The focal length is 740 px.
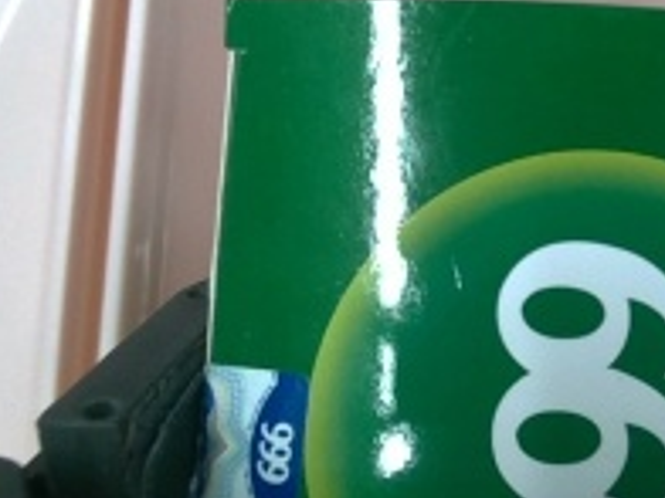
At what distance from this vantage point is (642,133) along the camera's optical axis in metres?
0.071

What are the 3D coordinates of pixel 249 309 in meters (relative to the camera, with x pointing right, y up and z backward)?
(-0.008, -0.006, -0.078)

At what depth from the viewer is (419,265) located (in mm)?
74

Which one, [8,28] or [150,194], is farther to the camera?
[8,28]

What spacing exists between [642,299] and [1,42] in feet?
0.512

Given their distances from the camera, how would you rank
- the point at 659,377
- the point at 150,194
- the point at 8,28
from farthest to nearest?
the point at 8,28
the point at 150,194
the point at 659,377

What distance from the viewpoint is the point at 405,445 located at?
73 mm

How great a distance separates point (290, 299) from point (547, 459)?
3.0cm

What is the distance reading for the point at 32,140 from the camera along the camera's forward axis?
0.559 feet

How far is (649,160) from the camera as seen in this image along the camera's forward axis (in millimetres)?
71

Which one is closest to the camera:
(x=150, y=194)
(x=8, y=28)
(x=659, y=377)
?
(x=659, y=377)

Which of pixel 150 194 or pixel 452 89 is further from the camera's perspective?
pixel 150 194

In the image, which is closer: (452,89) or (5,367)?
(452,89)

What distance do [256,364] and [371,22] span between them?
0.122ft

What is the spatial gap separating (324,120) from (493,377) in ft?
0.104

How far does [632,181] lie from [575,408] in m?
0.024

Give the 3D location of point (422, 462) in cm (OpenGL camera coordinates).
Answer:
(0.9, -2.1, -7.2)

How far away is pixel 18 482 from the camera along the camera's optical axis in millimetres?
68

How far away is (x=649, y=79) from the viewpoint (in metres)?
0.072

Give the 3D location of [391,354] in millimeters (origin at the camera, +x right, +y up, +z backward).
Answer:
(6, -11, -74)

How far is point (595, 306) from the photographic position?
0.070m

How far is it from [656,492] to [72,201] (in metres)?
0.109

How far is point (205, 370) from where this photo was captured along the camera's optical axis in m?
0.080
